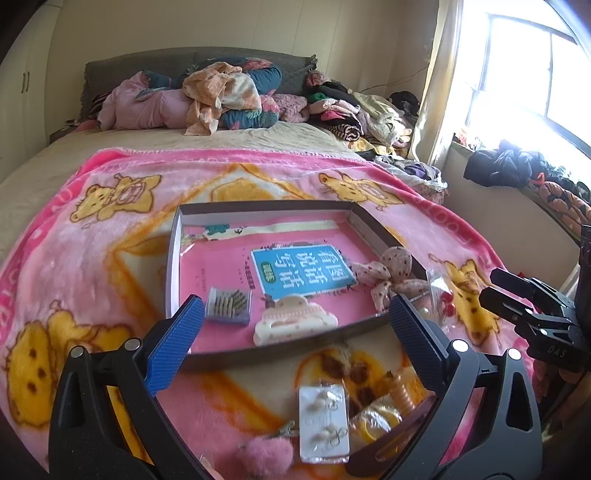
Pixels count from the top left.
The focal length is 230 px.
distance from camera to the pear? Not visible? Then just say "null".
null
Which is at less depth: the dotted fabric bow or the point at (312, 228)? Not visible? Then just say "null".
the dotted fabric bow
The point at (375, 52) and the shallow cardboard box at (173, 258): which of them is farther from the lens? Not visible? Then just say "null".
the point at (375, 52)
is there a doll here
nope
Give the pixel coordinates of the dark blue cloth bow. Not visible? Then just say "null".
null
